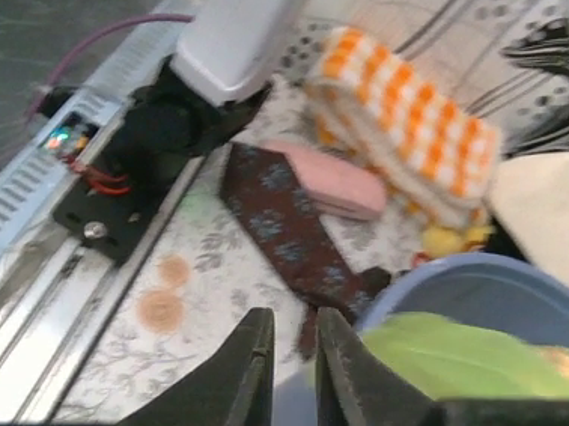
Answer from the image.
Depth ordering question: pixel 100,337 in front of pixel 194,182 relative to the camera? Write 1 for yes and 0 for no.
1
Which is farther from the spot the photo was taken from, pixel 244,15 or pixel 557,342?
pixel 244,15
I need to know: is pixel 2,327 over 17 centimeters from the camera? Write 1 for yes and 0 for no.
1
